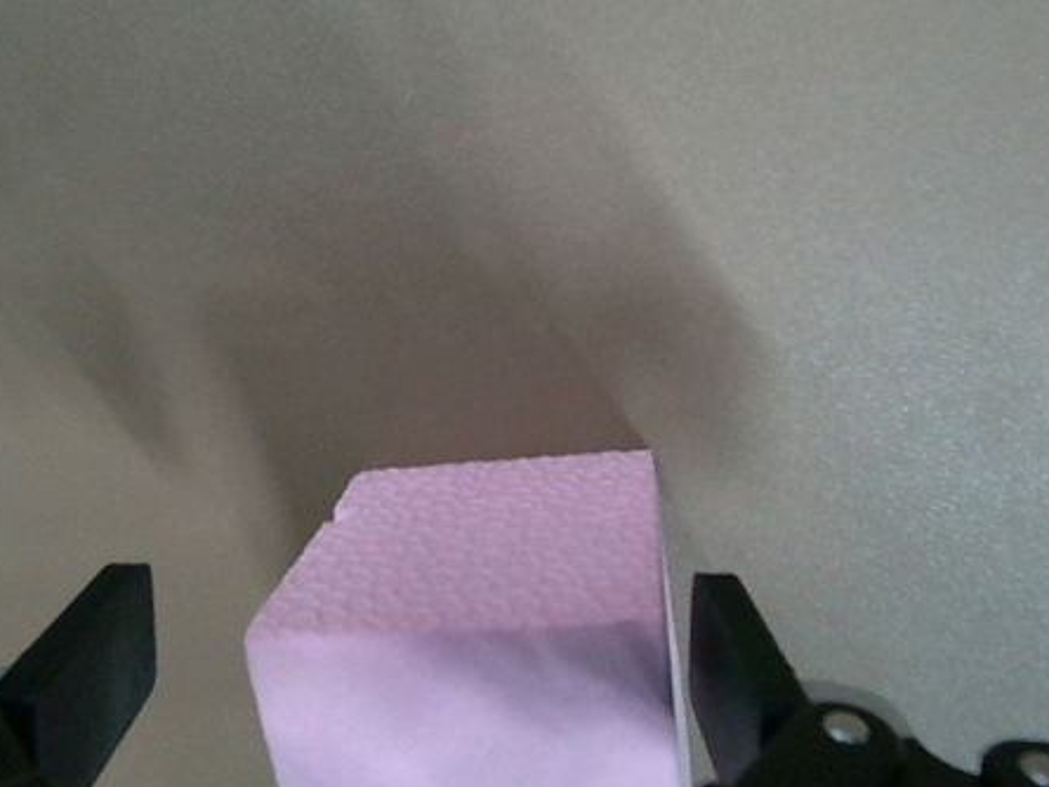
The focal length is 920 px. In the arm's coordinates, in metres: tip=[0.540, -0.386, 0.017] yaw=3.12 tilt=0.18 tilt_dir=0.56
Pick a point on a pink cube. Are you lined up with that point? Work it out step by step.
Pink cube: pixel (472, 642)
Going straight down, the gripper lands at: (423, 619)
Gap right in the image ~ 0.015 m
Gap up in the image ~ 0.019 m (as if seen from straight overhead; perspective puts the point's pixel below the landing spot)
Image right, in the arm's axes = (cos(yaw), sin(yaw)) = (cos(3.12), sin(3.12)) = (-1.000, 0.022)
Image up, in the arm's axes = (-sin(yaw), cos(yaw)) = (-0.022, -1.000)
Move = gap right * image right + gap up * image up = 0.015 * (-1.000, 0.022) + 0.019 * (-0.022, -1.000) = (-0.015, -0.019) m
Goal = tip + move = (0.540, -0.386) + (-0.015, -0.019) = (0.525, -0.405) m
Distance to move = sqrt((-0.015)**2 + (-0.019)**2) = 0.024 m
Lined up (within 0.02 m)? 0.024 >= 0.02, so no
